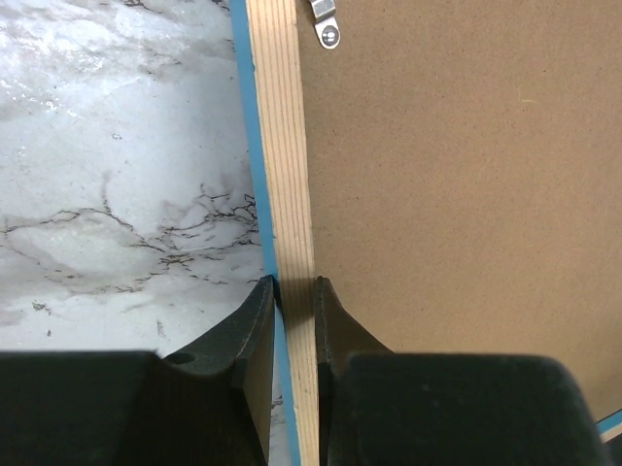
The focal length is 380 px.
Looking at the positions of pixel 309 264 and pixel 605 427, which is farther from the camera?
pixel 605 427

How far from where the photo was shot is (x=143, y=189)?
16.6cm

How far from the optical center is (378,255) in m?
0.18

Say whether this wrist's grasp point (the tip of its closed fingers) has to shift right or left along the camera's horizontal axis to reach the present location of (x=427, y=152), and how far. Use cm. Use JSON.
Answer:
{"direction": "right", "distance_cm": 5.7}

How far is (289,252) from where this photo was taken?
0.14 metres

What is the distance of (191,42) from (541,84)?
0.16 m

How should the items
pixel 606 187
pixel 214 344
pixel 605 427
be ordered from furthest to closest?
pixel 605 427, pixel 606 187, pixel 214 344

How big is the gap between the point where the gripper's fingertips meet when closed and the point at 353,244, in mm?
40

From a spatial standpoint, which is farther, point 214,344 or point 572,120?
point 572,120

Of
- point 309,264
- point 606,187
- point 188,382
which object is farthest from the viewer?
point 606,187

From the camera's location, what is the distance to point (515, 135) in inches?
7.18

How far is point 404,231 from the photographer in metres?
0.18

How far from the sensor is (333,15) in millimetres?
136

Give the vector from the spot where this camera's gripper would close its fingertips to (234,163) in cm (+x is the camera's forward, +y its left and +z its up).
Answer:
(2.4, 2.9, 5.3)

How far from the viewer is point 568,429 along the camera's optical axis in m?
0.03

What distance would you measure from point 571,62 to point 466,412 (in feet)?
0.68

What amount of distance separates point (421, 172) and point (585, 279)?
152mm

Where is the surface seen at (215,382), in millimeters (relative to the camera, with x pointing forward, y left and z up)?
(52, 13, -20)

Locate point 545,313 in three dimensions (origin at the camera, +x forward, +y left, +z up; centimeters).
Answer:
(23.9, -14.6, -4.8)

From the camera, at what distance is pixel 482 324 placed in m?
0.23

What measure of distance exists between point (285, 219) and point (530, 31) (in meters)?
0.14

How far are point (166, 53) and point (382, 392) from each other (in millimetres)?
159

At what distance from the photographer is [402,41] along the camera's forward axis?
0.487ft

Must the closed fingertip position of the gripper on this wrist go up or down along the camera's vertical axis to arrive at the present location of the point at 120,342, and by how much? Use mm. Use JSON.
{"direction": "down", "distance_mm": 34}

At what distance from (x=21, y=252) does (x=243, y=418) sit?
0.481 ft

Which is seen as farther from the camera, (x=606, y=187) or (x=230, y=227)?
(x=606, y=187)

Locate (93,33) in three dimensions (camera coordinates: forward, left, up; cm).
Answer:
(14.1, 8.2, 7.6)
